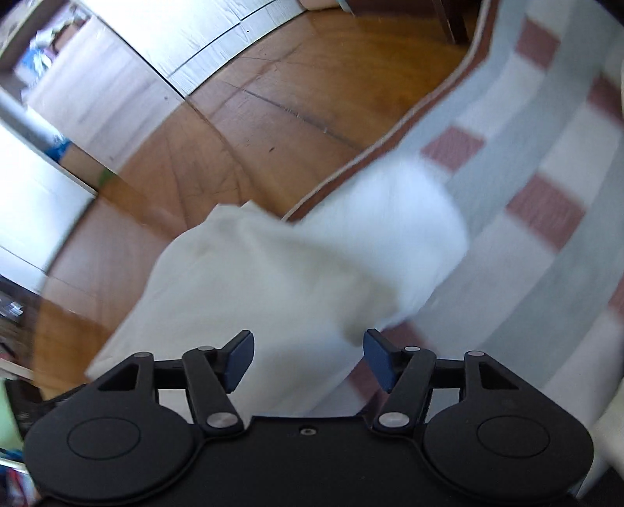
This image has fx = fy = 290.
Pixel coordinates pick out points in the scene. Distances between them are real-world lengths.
Pixel (x=519, y=112) lies at a distance from pixel (x=486, y=343) of about 26.6 cm.
The z-distance from the camera to pixel (x=112, y=114) is 81.7 cm.
The range from the camera to pixel (x=130, y=142) is 93.3 cm.
From pixel (x=57, y=258) to pixel (x=193, y=431) it is 163.3 cm.
The z-distance from the camera to pixel (x=57, y=258) is 108.9 cm.
Pixel (x=519, y=112) lies at roughly 22.7 cm from the camera.
The z-distance from the camera to pixel (x=486, y=343) is 17.3 cm.
